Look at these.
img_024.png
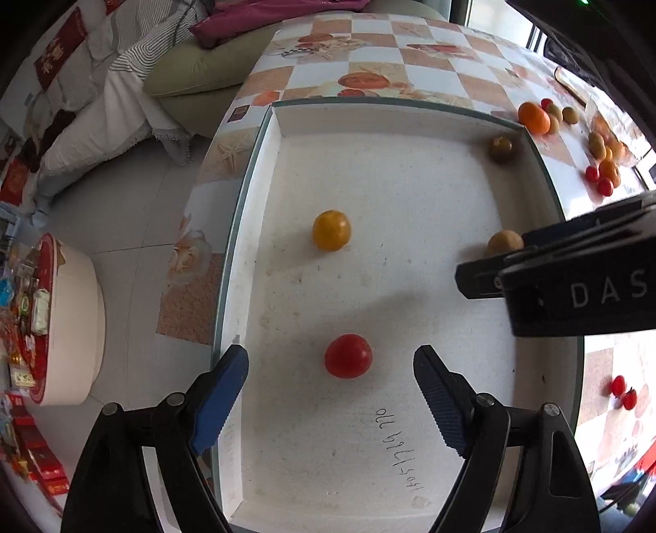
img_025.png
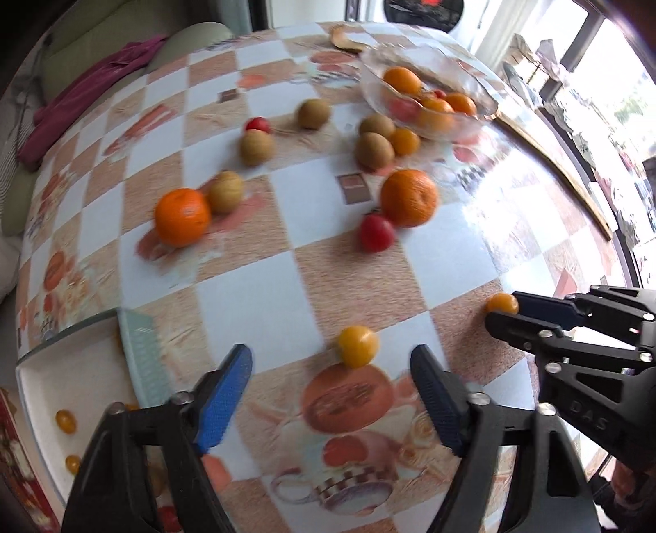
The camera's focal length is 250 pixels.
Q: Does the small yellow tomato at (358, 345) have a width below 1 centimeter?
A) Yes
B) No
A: B) No
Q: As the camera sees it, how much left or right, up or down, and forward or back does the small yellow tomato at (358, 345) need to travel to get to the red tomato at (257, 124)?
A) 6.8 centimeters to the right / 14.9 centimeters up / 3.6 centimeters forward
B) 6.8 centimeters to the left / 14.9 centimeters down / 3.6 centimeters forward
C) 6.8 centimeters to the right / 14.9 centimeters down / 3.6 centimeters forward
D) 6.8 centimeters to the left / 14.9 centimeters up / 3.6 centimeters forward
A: D) 6.8 centimeters to the left / 14.9 centimeters up / 3.6 centimeters forward
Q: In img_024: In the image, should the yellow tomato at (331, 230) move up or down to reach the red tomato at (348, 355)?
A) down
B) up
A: A) down
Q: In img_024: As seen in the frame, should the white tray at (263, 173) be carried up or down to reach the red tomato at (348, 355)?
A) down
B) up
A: A) down
